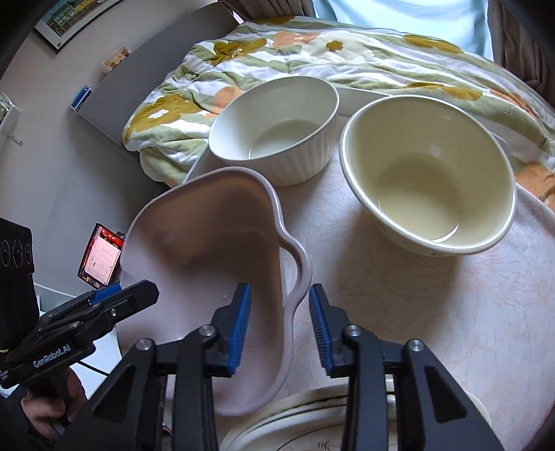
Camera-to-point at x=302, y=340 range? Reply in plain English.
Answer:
Around 0.132 m.
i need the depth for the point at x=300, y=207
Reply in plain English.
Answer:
The point at x=300, y=207 sits about 0.168 m away.
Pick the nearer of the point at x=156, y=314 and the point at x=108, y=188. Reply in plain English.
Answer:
The point at x=156, y=314 is the nearer one.
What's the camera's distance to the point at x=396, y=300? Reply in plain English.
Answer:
Maybe 0.119 m.
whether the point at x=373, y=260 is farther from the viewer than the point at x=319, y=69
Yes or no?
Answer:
no
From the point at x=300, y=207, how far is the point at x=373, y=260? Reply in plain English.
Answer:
Around 0.070 m.
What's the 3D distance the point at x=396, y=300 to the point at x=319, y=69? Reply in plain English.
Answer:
Around 0.700 m, point to point.
